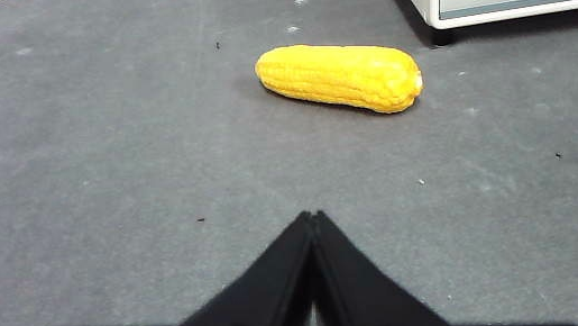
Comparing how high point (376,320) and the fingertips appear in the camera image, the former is lower.
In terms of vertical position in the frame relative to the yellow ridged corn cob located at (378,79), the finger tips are further down.
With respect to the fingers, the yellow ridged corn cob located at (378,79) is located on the right.
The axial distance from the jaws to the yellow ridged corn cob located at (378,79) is 226mm.
